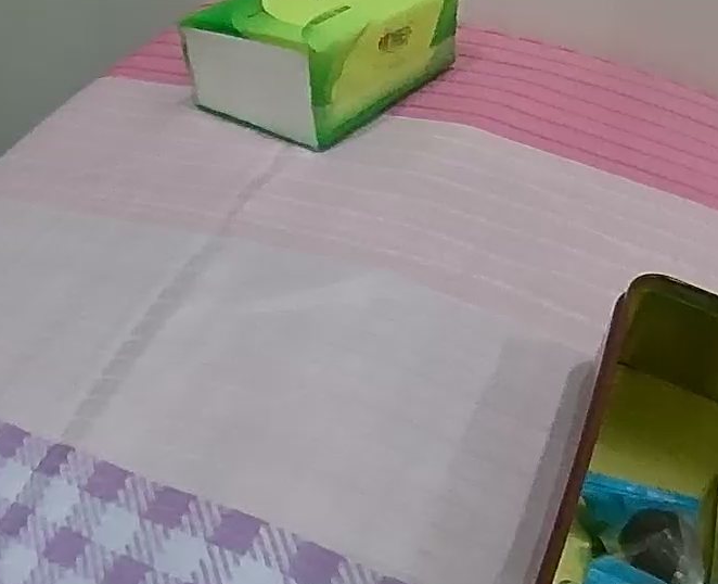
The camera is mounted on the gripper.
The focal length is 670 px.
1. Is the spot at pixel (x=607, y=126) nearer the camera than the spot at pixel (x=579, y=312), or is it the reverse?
spot at pixel (x=579, y=312)
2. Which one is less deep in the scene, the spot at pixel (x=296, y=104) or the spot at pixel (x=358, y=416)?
spot at pixel (x=358, y=416)
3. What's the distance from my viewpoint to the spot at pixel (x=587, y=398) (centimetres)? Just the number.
23.4
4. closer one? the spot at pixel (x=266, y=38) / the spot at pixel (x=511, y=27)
spot at pixel (x=266, y=38)
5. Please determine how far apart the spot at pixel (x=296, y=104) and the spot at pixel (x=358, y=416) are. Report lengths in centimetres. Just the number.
18.0
